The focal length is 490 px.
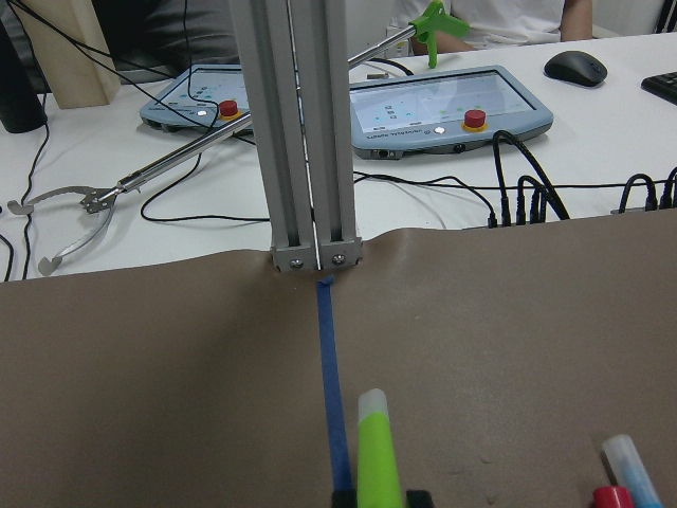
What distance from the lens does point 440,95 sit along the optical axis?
0.796 metres

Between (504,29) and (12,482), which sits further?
(504,29)

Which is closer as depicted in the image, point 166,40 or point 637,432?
point 637,432

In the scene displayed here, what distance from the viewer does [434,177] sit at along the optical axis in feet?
2.199

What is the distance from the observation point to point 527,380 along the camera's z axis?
30.2 centimetres

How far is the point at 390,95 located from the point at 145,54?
2.228 feet

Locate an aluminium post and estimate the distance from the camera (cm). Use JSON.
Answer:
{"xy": [300, 138], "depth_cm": 31.0}

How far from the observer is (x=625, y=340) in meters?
0.321

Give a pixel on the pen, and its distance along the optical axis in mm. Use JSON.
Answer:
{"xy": [378, 456], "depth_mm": 179}

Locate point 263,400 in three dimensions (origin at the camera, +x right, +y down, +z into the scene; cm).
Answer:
(-4.6, 9.2, 30.2)

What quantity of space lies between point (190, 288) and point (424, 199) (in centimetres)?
35.3

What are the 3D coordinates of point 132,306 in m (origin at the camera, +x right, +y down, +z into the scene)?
(-0.156, 0.041, 0.369)

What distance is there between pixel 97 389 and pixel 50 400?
0.097ft

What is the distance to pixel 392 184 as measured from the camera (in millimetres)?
663

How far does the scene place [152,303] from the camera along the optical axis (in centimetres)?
37.0

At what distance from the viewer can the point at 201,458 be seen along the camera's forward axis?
27.6 centimetres

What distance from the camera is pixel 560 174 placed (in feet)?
2.164

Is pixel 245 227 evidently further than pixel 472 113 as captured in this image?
No

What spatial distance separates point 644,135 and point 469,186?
0.310 meters
